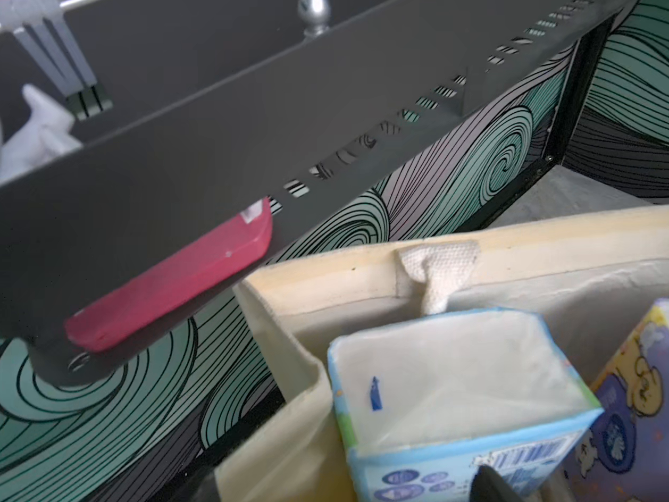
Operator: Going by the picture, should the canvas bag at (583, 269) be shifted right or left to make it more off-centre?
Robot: right
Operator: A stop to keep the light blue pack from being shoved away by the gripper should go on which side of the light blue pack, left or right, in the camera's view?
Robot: right
